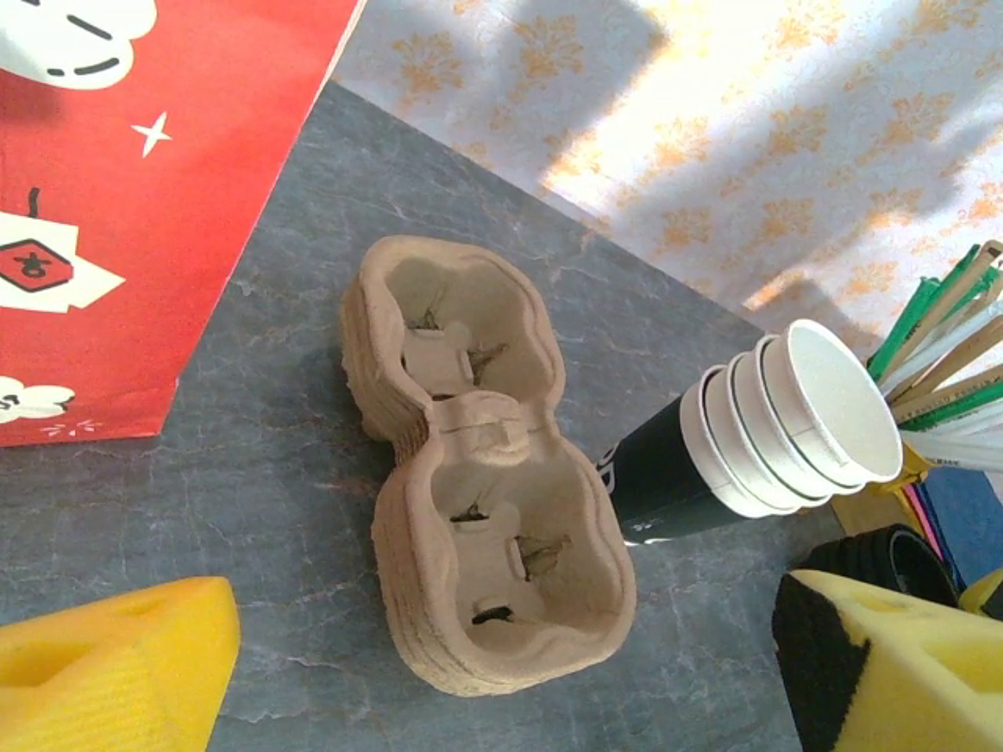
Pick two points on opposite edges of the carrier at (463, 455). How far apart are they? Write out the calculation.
True size ≈ 20.8 cm
Edges: (391, 237), (539, 681)
Size in pixels = √((539 − 391)² + (681 − 237)²) = 468 px
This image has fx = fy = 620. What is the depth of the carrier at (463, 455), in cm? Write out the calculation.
Depth = focal length × true size ÷ size in pixels = 620 × 20.8 ÷ 468 = 27.6 cm
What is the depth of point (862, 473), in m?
0.28
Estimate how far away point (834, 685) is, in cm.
7.7
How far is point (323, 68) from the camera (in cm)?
13.1
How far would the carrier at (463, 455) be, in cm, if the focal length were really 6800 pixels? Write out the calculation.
Depth = focal length × true size ÷ size in pixels = 6800 × 20.8 ÷ 468 = 302.2 cm
